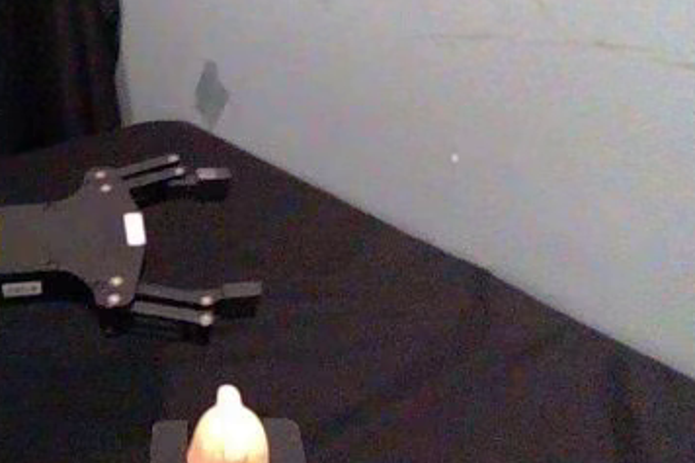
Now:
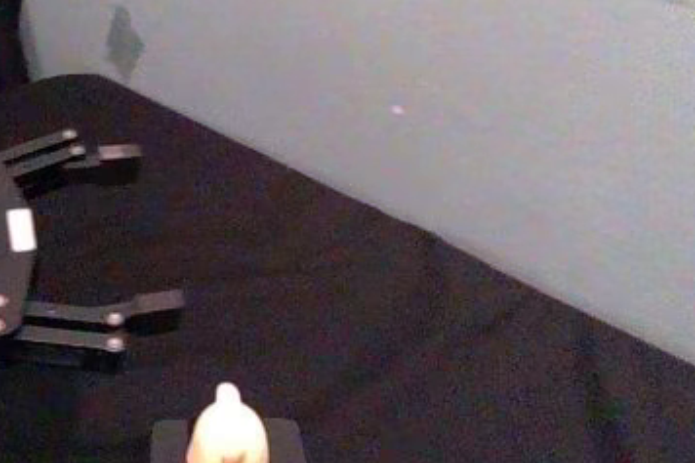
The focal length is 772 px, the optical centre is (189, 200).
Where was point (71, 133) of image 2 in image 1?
[174, 158]
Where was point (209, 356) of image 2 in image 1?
[279, 361]
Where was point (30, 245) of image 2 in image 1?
[141, 241]
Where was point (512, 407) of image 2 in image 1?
[545, 416]
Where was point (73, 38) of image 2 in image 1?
[164, 89]
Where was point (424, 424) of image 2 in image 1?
[465, 425]
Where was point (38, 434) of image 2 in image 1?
[130, 413]
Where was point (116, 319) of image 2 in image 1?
[207, 301]
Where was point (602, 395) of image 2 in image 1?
[628, 411]
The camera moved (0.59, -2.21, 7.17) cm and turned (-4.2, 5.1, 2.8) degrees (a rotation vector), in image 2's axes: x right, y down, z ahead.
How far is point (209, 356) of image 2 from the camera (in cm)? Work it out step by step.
Same point in image 1: (279, 361)
Lens distortion: small
With the camera's turn undone = (279, 361) rotated by (4.2, -5.1, -2.8) degrees = (215, 299)
Shift in y = 299 − 356 = -57 px
Pixels from centre = 299 − 200 = 99 px
Depth = (focal length × move down − pixels from centre × move ahead) ÷ shift = (772 × (-2.21) − 99 × 7.17) ÷ (-57) = (-1706.12 − 709.83) ÷ (-57) = -2415.95 ÷ (-57) = 42.4 cm
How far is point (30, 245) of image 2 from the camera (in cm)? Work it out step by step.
Same point in image 1: (141, 241)
Lens distortion: small
With the camera's turn undone = (141, 241) rotated by (4.2, -5.1, -2.8) degrees = (72, 188)
Shift in y = 188 − 245 = -57 px
Pixels from centre = 188 − 200 = -12 px
Depth = (focal length × move down − pixels from centre × move ahead) ÷ shift = (772 × (-2.21) − (-12) × 7.17) ÷ (-57) = (-1706.12 − (-86.04)) ÷ (-57) = -1620.08 ÷ (-57) = 28.4 cm
